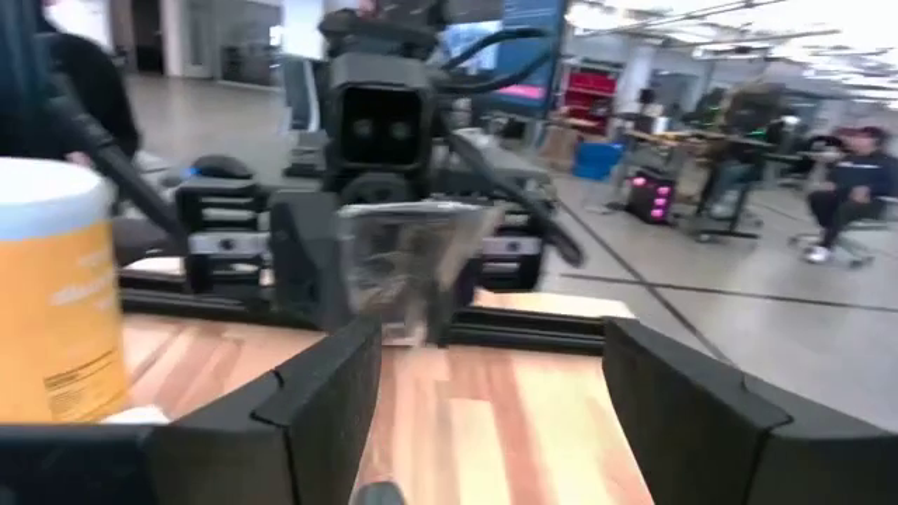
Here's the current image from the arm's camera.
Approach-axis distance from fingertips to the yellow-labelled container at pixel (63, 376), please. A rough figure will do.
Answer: 0.18 m
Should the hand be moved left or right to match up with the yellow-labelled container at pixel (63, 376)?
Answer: left
